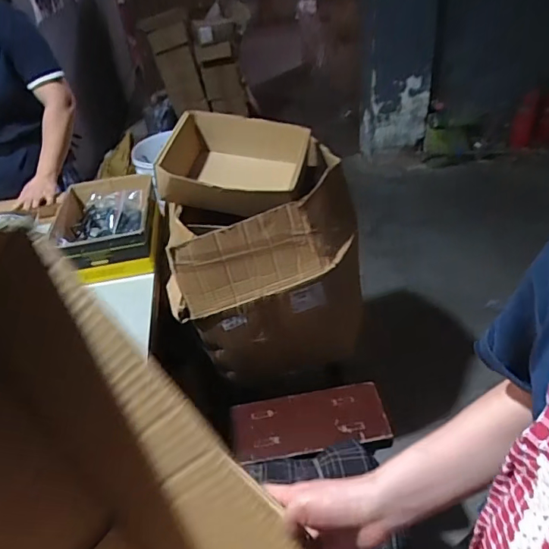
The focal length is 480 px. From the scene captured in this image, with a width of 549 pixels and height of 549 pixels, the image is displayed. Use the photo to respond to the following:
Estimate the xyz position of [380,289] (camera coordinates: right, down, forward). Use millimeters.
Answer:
(460, 64, 2081)

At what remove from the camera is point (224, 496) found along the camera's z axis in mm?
287

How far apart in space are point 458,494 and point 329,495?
0.379 feet

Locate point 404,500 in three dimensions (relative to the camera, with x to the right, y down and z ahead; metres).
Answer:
(0.117, 0.203, 0.429)

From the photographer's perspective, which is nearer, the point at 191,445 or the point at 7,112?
the point at 191,445

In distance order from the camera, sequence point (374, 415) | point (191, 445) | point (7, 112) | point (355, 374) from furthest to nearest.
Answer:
point (355, 374) → point (7, 112) → point (374, 415) → point (191, 445)

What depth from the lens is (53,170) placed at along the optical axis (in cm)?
128.1

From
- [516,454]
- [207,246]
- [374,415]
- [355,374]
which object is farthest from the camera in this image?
[355,374]

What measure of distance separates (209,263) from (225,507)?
2.154ft

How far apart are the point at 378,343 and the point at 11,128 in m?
1.429

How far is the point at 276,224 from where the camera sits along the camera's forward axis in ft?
3.069

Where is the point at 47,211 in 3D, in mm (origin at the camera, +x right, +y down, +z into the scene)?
(-570, -159, 1202)

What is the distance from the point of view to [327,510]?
0.432 meters

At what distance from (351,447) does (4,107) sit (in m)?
1.223

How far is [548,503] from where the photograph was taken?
23.3 cm

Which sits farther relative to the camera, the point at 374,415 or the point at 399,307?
the point at 399,307

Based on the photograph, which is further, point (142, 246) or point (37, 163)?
point (37, 163)

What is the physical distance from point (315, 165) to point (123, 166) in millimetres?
1849

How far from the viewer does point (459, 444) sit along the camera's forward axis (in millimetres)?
438

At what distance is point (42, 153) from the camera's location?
130.0cm

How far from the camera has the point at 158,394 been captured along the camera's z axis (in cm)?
28.3

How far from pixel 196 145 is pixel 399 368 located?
125.1 cm

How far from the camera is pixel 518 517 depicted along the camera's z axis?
0.252 m
